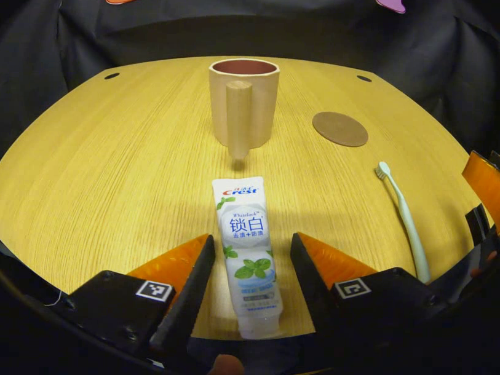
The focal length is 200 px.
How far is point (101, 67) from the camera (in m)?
0.526
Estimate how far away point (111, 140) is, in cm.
22.8
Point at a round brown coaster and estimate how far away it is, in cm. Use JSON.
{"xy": [336, 125], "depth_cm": 27.9}
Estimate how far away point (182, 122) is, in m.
0.265
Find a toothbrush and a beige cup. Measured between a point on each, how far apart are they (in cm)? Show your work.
Toothbrush: at (382, 171), depth ≈ 20.0 cm
Beige cup: at (253, 67), depth ≈ 21.8 cm
Offset in the image plane ≈ 21.3 cm
Depth offset = 21.8 - 20.0 = 1.8 cm
Straight-line distance = sqrt(offset in the image plane^2 + depth offset^2) = sqrt(21.3^2 + 1.8^2) = 21.4 cm
